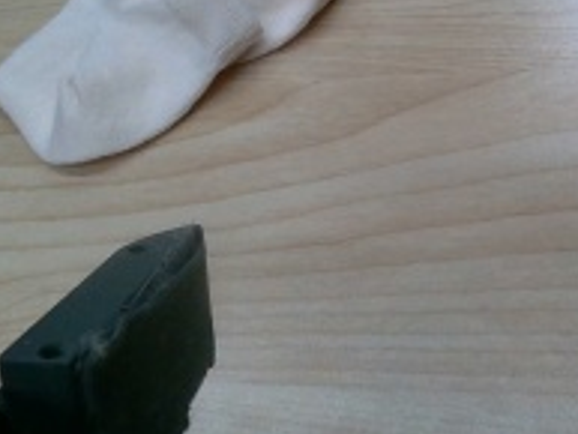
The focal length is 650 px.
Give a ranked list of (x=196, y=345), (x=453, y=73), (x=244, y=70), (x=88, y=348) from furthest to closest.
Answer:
(x=244, y=70), (x=453, y=73), (x=196, y=345), (x=88, y=348)

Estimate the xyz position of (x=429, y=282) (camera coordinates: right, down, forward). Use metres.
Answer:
(0.029, 0.013, 0.129)

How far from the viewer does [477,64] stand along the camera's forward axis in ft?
0.534

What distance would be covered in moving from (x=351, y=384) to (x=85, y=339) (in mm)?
64

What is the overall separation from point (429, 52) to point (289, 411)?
101 millimetres

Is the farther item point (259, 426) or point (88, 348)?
point (259, 426)

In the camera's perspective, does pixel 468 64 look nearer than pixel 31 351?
No

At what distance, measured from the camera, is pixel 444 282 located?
0.419 ft

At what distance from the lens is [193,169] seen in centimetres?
17.4

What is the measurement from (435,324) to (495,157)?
0.044 meters

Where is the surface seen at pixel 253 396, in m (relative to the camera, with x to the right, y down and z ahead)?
(-0.006, 0.035, 0.128)

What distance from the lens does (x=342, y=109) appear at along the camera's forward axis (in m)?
0.169

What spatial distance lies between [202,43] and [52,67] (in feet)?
0.162

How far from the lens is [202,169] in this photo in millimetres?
173

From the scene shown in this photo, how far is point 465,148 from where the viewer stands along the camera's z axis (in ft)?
0.482

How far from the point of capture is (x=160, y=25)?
20.1cm

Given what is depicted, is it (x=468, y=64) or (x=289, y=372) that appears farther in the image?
(x=468, y=64)

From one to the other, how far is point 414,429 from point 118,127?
0.119 meters

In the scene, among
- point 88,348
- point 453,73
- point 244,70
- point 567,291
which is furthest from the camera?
point 244,70

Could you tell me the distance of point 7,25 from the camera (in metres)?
0.256

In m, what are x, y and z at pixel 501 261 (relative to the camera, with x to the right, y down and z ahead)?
(0.043, 0.009, 0.126)

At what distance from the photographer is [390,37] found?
7.12 inches

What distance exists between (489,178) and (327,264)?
0.040 metres
